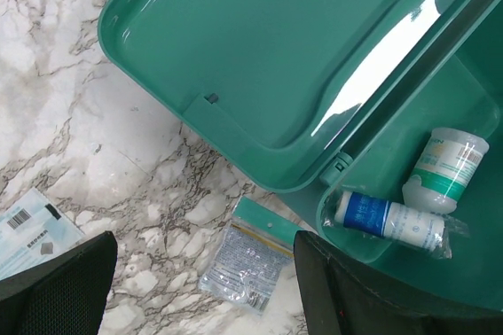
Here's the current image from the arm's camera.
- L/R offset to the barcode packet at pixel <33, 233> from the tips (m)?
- 0.158 meters left.
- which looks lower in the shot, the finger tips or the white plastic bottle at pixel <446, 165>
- The finger tips.
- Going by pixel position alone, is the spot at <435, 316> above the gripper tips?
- No.
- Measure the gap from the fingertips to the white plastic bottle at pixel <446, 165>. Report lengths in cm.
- About 24.8 centimeters.
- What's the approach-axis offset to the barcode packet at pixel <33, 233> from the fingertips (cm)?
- About 8.9 centimeters.
